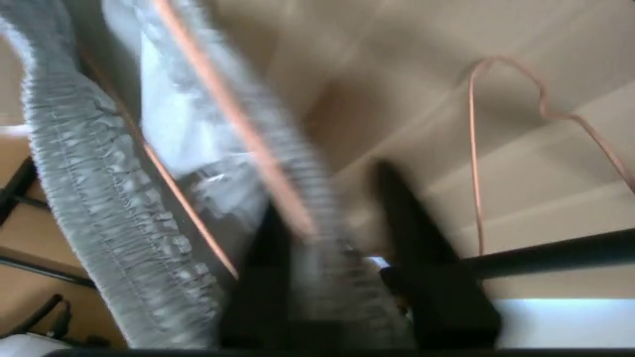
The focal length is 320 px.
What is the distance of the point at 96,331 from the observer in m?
0.863

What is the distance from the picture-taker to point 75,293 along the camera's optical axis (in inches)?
34.04

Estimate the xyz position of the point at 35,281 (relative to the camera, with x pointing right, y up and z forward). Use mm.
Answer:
(-744, -267, 836)

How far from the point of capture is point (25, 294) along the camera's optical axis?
2.699 ft

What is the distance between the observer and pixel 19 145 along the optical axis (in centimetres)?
90.6

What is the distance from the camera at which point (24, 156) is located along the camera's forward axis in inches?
35.71

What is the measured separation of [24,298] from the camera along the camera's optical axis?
819 mm

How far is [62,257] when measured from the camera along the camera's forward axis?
871 millimetres

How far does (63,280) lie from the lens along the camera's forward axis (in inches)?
33.89

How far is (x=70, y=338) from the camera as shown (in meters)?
0.823
